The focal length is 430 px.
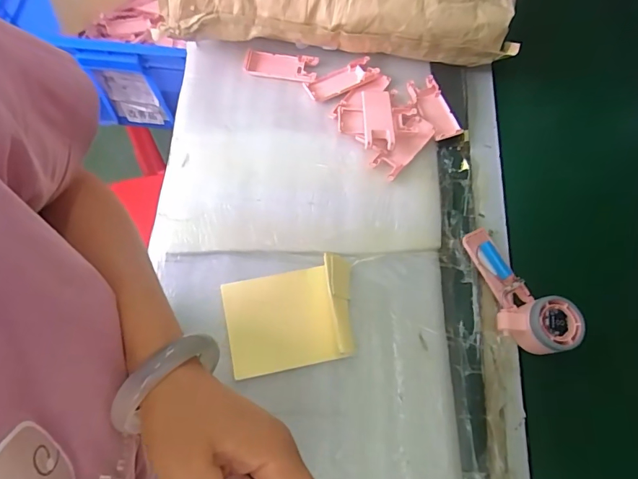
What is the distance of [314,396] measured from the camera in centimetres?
47.2

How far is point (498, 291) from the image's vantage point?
50.6 cm

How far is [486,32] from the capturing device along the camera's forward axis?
1.813 ft

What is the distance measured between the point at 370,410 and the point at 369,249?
0.184 meters

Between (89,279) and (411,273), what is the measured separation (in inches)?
14.50

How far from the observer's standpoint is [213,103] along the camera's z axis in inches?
23.61

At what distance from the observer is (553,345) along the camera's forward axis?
459 millimetres

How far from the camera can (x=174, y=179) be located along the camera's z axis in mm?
556

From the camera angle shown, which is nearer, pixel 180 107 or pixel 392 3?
pixel 392 3

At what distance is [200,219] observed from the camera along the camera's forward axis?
1.754ft

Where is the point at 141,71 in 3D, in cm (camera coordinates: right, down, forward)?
(-30.5, -29.0, 74.3)

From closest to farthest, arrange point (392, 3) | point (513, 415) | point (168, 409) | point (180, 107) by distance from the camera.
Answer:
1. point (168, 409)
2. point (513, 415)
3. point (392, 3)
4. point (180, 107)

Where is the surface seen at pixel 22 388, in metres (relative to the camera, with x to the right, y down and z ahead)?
(-0.138, 0.069, 0.201)

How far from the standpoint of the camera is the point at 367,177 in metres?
0.561

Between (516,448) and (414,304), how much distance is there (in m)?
0.182

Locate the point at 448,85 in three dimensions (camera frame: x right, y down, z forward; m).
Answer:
(0.195, -0.231, 0.648)

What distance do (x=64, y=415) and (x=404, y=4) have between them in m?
0.550

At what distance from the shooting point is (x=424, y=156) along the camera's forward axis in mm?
577

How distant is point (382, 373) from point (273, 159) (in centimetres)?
29.9

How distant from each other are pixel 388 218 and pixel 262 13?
0.310 meters

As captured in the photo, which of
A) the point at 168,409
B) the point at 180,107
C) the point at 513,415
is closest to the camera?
the point at 168,409

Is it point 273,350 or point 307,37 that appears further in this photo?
point 307,37
